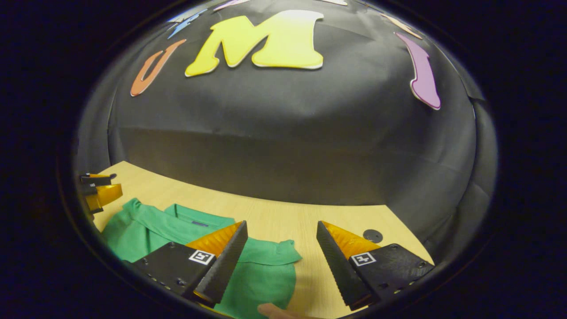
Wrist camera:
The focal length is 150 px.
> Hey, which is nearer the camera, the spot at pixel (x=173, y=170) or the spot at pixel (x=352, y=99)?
spot at pixel (x=352, y=99)
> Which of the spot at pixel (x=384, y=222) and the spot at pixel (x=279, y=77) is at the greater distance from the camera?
spot at pixel (x=384, y=222)
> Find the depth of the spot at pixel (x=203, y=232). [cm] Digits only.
19.8
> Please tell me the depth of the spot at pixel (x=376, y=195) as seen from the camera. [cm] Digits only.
32.4
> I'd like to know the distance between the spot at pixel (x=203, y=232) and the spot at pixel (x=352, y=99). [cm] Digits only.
39.5
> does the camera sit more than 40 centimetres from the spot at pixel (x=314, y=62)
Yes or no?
no
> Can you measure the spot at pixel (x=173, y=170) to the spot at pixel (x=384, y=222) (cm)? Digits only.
61.8
